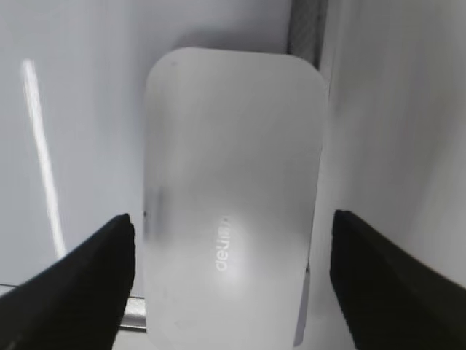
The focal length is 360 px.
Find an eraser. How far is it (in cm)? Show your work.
Position in the image: (233, 197)
Opposite edges: (144, 198), (315, 200)
Size in the image = √((315 − 144)² + (200 − 198)²) = 171 px
Physical size ≈ 6.6 cm
Distance = focal length × physical size ÷ size in the image = 360 × 6.6 ÷ 171 = 13.9 cm
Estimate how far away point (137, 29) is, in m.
0.148
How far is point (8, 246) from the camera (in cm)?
18.8
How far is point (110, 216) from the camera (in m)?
0.177
